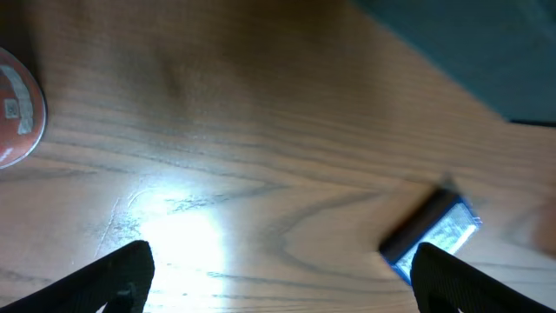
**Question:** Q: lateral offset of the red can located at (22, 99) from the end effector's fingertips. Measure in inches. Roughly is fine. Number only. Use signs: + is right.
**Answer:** -5

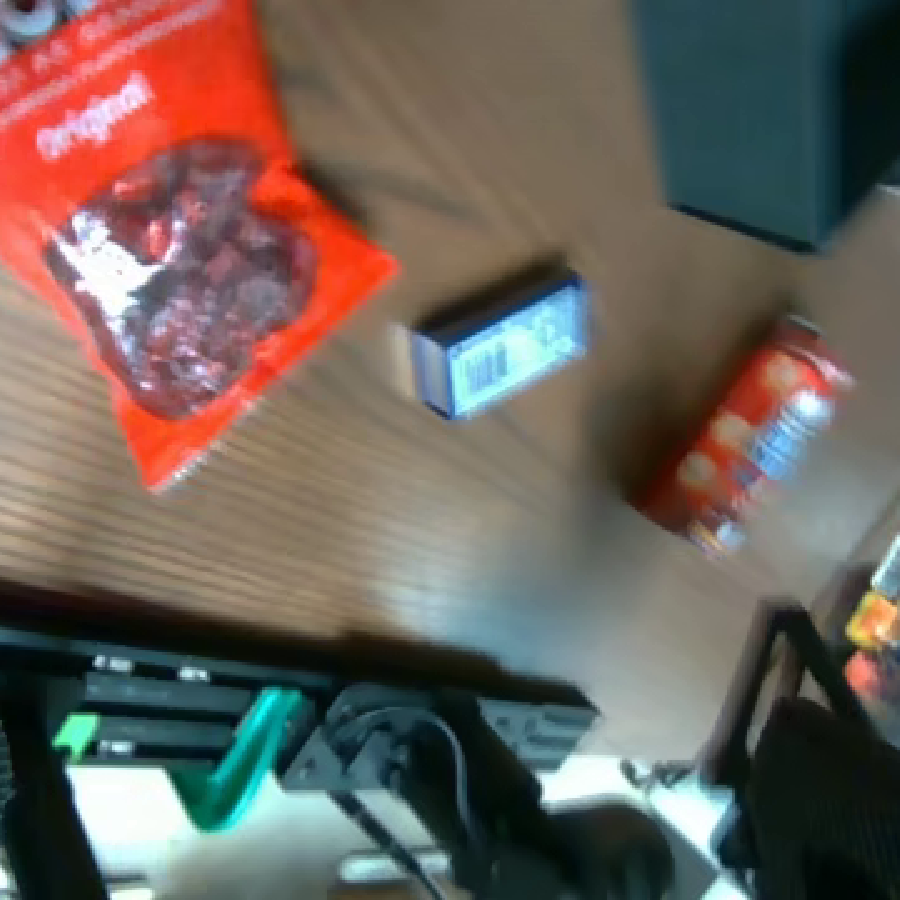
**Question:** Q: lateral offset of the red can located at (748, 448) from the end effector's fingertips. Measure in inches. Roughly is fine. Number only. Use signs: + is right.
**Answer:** +9

